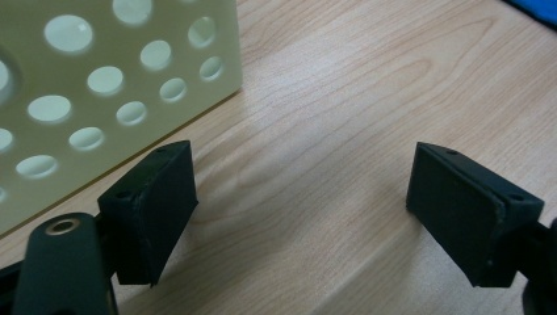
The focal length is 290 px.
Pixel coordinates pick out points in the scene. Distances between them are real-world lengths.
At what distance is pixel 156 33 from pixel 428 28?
12.8 cm

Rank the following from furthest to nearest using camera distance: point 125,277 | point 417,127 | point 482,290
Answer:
point 417,127 > point 482,290 > point 125,277

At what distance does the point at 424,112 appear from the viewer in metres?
0.118

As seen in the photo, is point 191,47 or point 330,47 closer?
point 191,47

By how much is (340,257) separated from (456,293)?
0.120ft

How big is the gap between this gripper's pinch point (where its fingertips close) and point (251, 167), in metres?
0.021

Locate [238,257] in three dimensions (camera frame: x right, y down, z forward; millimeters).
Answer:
(-13, 33, 93)

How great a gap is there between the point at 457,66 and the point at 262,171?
4.05 inches

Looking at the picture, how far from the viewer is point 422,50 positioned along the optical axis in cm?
13.4

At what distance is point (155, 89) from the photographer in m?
0.096

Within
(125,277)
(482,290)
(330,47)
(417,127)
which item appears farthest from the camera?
(330,47)

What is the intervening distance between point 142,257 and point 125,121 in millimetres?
54

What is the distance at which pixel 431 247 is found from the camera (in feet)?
0.309

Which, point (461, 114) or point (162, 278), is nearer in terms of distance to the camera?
point (162, 278)

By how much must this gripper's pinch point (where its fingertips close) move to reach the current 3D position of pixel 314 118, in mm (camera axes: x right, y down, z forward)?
(5, -18, 5)

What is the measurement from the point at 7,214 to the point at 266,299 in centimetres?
8.9

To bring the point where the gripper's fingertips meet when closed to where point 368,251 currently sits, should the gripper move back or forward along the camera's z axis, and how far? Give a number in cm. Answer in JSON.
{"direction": "back", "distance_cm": 1.8}

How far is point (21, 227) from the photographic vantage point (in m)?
0.100

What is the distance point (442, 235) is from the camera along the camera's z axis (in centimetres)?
7.5

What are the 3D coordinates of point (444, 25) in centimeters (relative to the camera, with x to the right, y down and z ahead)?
(8.3, -6.6, 14.2)

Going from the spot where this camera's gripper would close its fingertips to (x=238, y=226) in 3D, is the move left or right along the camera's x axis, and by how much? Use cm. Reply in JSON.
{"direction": "left", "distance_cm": 2.4}

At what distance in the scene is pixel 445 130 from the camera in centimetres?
11.4

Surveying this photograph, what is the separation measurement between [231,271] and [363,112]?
7.9 cm

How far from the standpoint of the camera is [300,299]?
87mm

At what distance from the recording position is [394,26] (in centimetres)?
14.1

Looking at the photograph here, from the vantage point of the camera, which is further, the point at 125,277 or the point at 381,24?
the point at 381,24

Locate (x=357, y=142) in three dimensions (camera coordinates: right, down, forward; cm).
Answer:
(3.1, -0.6, 11.2)
